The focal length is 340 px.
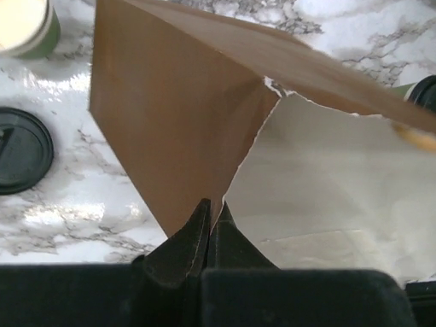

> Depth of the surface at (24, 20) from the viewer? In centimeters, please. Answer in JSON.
{"result_cm": 34.8}
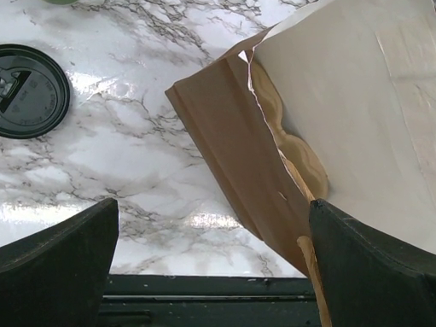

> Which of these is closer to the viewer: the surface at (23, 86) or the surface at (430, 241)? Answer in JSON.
{"result": "surface at (430, 241)"}
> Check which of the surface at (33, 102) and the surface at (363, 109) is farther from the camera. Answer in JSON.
{"result": "surface at (33, 102)"}
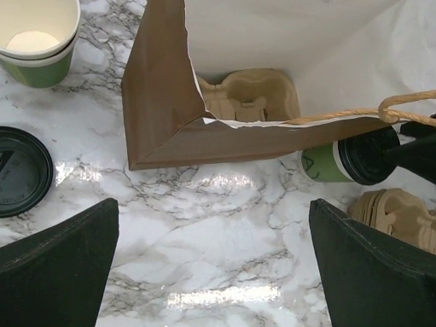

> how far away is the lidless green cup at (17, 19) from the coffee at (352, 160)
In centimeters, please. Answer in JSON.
{"result_cm": 39.7}
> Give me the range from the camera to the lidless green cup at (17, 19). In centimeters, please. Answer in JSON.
{"result_cm": 34.5}
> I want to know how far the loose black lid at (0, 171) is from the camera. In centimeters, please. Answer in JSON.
{"result_cm": 34.6}
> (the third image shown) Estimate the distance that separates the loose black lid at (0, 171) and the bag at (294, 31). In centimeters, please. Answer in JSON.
{"result_cm": 33.1}
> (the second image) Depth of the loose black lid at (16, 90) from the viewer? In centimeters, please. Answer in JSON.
{"result_cm": 34.2}
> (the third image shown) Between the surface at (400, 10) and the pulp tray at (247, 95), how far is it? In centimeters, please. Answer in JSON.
{"result_cm": 20.3}
